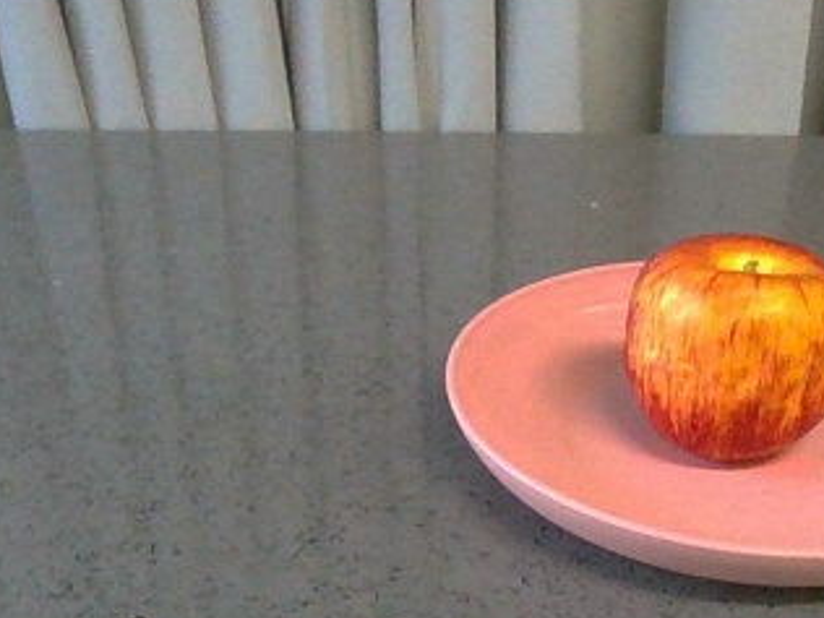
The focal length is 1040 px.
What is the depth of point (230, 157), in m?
0.657
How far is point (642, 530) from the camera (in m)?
0.271
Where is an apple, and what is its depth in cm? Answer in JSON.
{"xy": [741, 319], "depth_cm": 30.2}
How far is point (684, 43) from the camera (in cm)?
69.8
